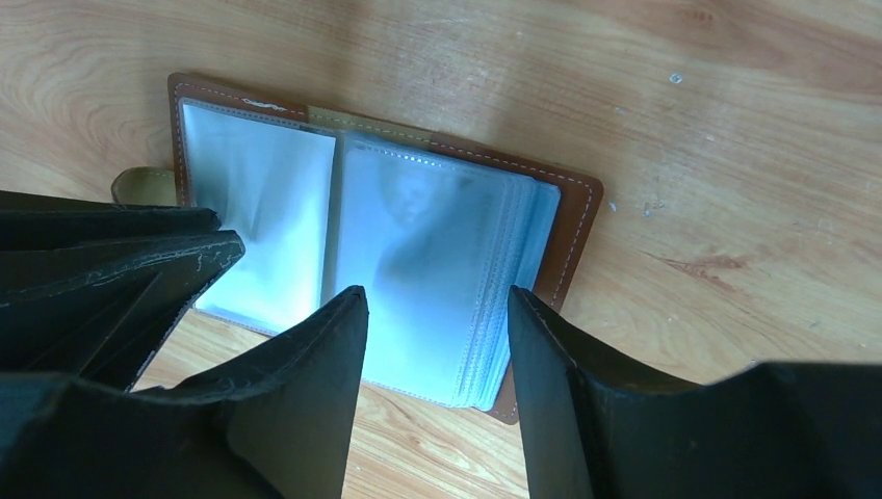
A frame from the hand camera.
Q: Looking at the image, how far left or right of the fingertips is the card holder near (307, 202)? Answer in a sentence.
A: The lateral shift required before the jaws line up with the card holder near (307, 202) is 4.1 centimetres left.
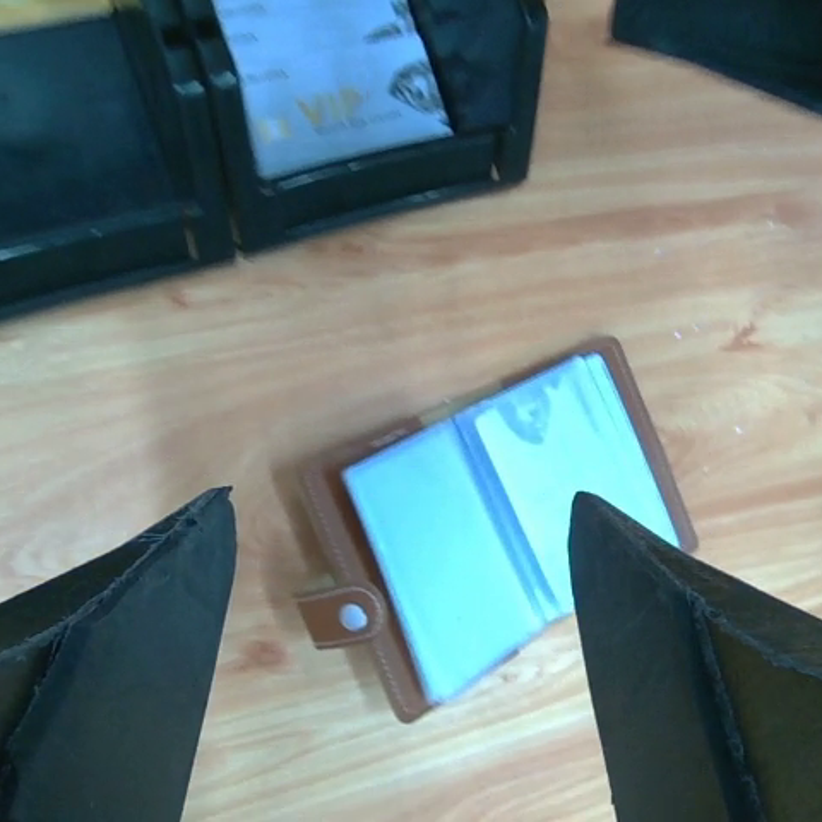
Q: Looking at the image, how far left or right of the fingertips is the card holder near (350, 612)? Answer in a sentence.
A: The lateral shift required before the jaws line up with the card holder near (350, 612) is 1.8 centimetres left.
